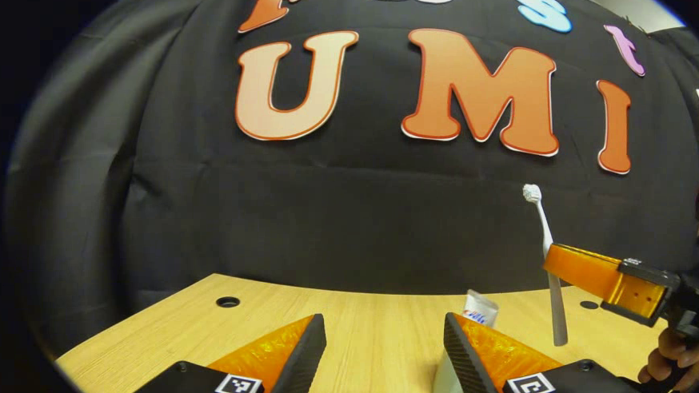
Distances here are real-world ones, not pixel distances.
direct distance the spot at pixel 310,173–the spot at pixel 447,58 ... 18 inches
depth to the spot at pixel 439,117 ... 20 inches
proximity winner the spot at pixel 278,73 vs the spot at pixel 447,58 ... The spot at pixel 447,58
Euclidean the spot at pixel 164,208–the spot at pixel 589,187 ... 46 inches
